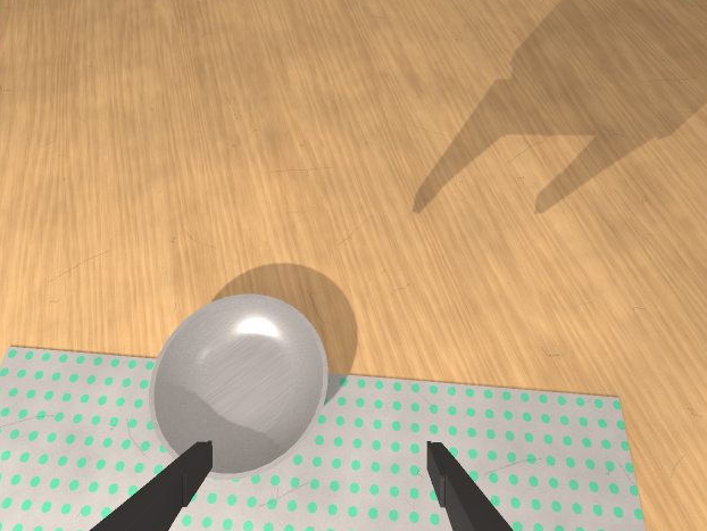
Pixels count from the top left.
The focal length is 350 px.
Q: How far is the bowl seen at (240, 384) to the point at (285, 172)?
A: Around 0.180 metres.
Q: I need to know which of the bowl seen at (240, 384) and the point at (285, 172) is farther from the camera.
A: The point at (285, 172) is further.
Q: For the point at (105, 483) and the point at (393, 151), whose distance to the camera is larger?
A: My answer is the point at (393, 151).
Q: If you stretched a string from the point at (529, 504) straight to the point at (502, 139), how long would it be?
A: That's roughly 0.287 metres.
